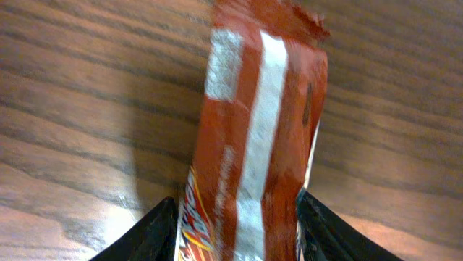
**Question:** Find how much the red wrapper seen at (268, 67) is above or below the end effector axis, per the wrist camera.
**Answer:** Up 5.6 cm

**Question:** Where is the red wrapper left-right relative to the gripper fingers, and how far?
**Answer:** Right 1.4 cm

**Question:** fingertips to the red wrapper, forward component along the gripper's pointing direction only?
**Answer:** 1.6 cm

